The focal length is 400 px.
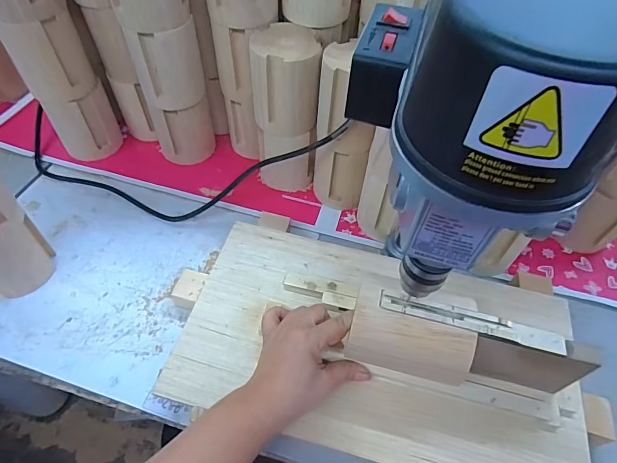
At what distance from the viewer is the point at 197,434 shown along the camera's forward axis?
30.0cm

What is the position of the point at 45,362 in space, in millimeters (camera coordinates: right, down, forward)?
(-268, 134, 407)

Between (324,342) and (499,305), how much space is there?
7.87 inches

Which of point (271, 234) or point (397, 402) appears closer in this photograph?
point (397, 402)

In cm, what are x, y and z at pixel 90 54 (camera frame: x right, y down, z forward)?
(-29.0, -23.6, 53.3)

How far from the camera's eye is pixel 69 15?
1.531ft

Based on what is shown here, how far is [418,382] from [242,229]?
0.261 meters

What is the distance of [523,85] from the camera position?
0.133m

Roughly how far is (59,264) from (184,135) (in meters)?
0.229

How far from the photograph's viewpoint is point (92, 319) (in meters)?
0.438

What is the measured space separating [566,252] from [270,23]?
0.467 m

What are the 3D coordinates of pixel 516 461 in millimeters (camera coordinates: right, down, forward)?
(179, 198, 343)

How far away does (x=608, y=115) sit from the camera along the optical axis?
135mm

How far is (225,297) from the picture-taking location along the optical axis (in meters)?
0.428

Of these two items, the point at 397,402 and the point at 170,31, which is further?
the point at 170,31

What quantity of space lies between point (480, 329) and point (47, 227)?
0.509 metres

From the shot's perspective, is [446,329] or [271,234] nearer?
[446,329]

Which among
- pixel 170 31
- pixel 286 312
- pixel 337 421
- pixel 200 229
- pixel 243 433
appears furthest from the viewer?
pixel 200 229

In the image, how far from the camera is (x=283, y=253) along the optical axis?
46.2 centimetres

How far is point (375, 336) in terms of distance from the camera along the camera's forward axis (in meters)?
0.332

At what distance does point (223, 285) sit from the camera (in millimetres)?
437

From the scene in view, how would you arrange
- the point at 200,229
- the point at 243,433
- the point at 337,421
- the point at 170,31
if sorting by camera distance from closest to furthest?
the point at 243,433, the point at 337,421, the point at 170,31, the point at 200,229

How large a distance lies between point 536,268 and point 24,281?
0.602m
